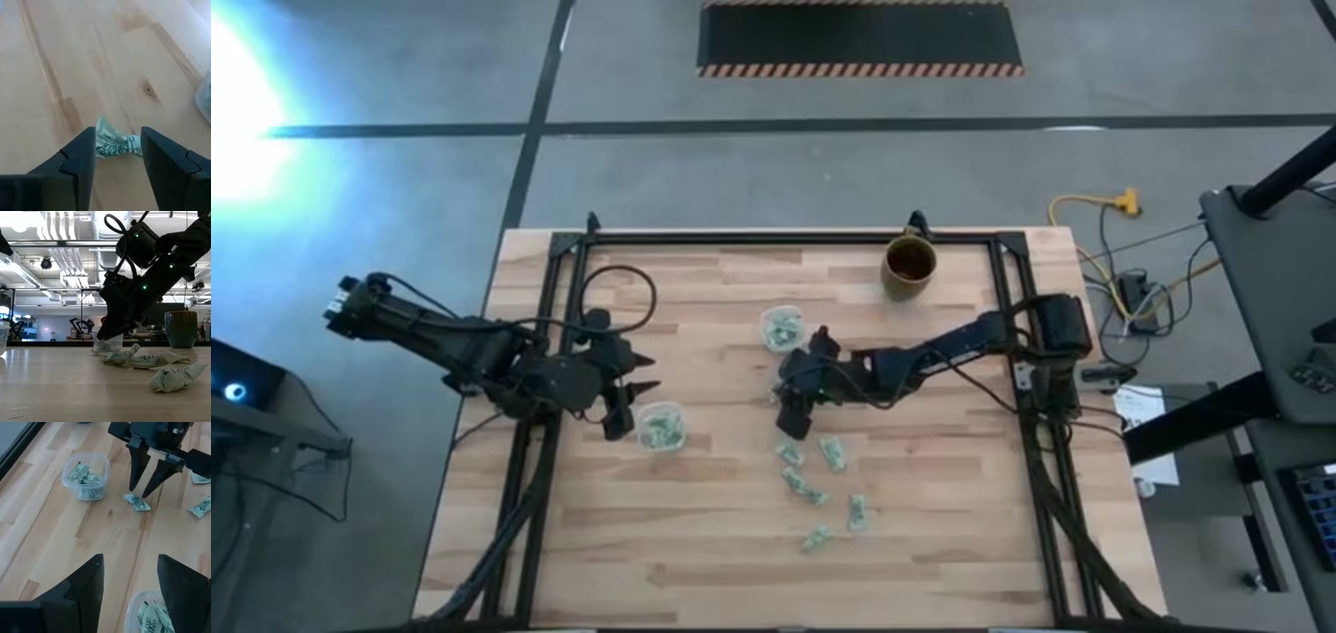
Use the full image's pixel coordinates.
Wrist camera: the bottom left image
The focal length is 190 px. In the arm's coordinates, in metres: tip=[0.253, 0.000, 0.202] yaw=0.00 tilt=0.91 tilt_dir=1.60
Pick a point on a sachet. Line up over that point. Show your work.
Sachet: at (137, 502)
Going straight down, the gripper lands at: (126, 608)
Offset right in the picture ≈ 0.028 m
Offset up in the picture ≈ 0.196 m
Picture right, in the arm's axes = (cos(yaw), sin(yaw)) = (cos(0.00), sin(0.00)) = (1.000, 0.000)
Picture up, in the arm's axes = (-sin(yaw), cos(yaw)) = (0.000, 1.000)
Move = offset right · picture right + offset up · picture up = 0.028 · (1.000, 0.000) + 0.196 · (0.000, 1.000) = (0.028, 0.196) m
Target = tip + move = (0.253, 0.000) + (0.028, 0.196) = (0.281, 0.196) m
Distance to move = √(0.028² + 0.196²) = 0.198 m
Lined up to begin with (within 0.02 m)? 0.198 ≥ 0.02, so no
